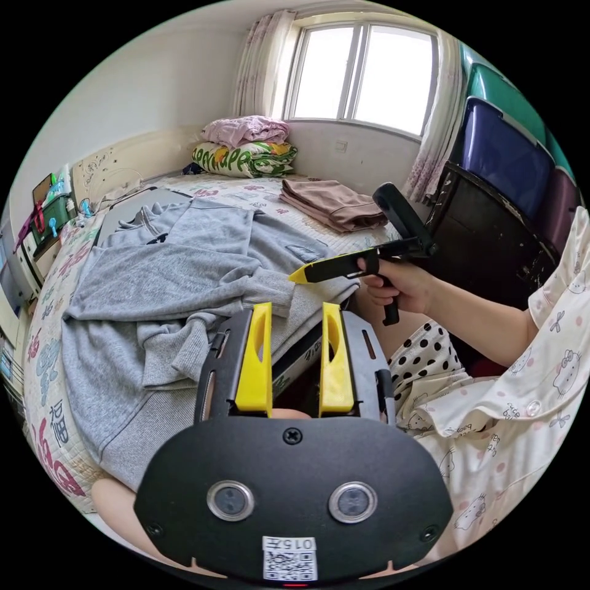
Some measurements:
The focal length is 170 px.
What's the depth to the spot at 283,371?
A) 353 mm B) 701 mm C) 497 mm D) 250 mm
D
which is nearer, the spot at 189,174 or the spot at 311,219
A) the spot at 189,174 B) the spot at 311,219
B
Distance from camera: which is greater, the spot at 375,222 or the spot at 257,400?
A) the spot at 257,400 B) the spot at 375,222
B
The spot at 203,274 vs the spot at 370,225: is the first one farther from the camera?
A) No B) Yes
A
